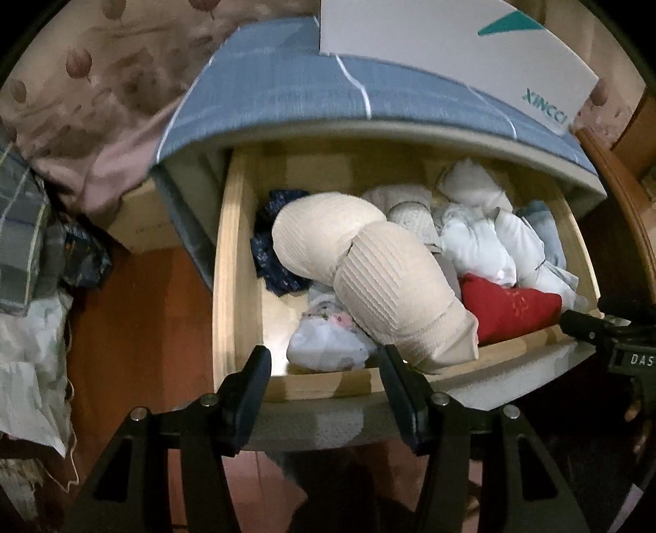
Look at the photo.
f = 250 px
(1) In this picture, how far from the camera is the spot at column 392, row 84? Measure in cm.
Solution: 13.3 cm.
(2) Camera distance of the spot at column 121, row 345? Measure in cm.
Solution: Maybe 48.2 cm.
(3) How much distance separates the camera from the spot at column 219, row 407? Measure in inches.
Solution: 2.8 in from the camera.
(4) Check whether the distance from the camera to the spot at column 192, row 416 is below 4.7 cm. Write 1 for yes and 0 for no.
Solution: 0
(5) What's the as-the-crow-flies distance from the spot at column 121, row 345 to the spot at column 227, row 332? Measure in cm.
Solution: 59.0 cm or so.
